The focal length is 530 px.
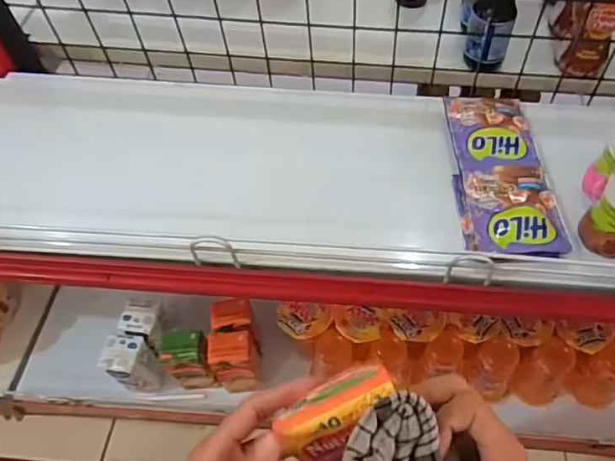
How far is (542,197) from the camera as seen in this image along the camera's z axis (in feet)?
1.662

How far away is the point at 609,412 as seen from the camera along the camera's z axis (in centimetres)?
66.4

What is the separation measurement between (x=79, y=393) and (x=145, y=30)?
50.8cm

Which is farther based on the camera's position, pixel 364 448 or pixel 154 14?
pixel 154 14

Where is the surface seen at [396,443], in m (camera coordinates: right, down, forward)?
(0.051, 0.118, 0.291)

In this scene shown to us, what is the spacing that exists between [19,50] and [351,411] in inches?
24.87

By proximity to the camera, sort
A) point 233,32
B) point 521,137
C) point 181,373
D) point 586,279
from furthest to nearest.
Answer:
point 181,373 > point 233,32 > point 521,137 > point 586,279

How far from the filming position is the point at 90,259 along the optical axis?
56.6 centimetres

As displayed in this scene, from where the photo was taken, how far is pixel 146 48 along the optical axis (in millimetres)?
653

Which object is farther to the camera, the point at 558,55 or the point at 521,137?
the point at 558,55

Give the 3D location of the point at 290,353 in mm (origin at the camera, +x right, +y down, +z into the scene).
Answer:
(-20, 177, 774)

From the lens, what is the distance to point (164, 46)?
0.656 meters

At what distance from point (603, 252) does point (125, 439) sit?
0.961m

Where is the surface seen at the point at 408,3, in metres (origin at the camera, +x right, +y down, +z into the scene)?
(0.141, -0.309, 0.706)

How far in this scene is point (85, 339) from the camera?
2.713 feet

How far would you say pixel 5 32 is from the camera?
67.0cm

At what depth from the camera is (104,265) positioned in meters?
0.568

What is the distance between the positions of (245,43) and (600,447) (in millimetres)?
681

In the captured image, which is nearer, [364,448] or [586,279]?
[364,448]

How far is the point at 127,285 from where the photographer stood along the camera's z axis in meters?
0.567

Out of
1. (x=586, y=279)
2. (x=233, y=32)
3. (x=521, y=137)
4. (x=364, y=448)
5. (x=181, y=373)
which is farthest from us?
(x=181, y=373)

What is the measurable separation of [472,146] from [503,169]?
41 millimetres

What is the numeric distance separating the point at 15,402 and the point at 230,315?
332 mm
